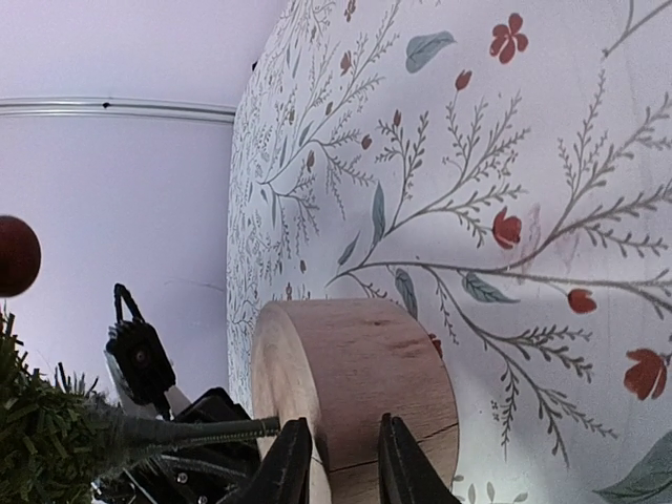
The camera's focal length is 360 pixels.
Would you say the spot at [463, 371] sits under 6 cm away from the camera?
no

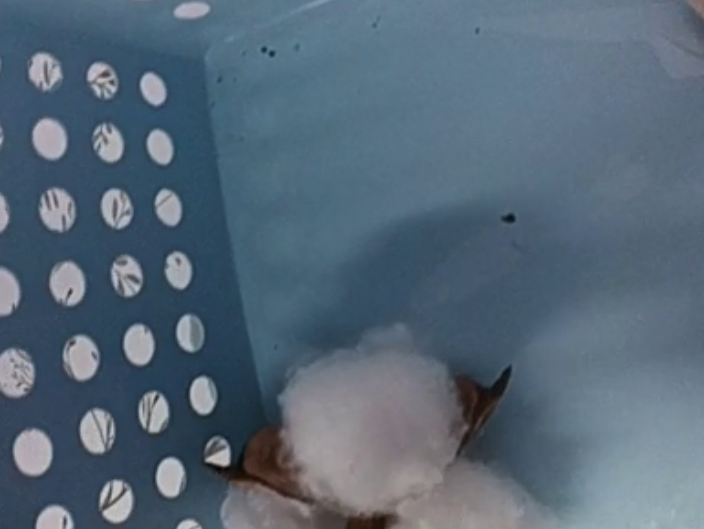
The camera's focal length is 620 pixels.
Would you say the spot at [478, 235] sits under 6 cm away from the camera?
no

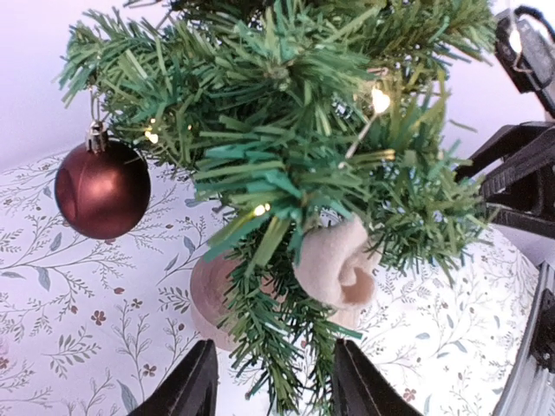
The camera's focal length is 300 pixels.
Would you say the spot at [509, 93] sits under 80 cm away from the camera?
yes

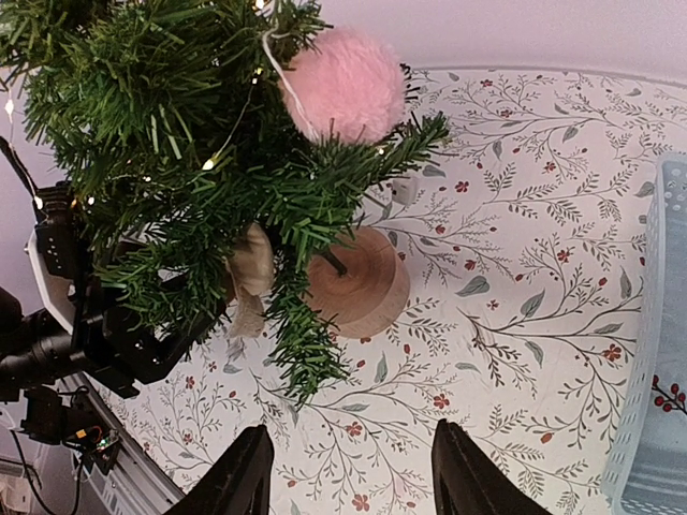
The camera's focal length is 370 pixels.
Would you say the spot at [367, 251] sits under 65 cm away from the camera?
yes

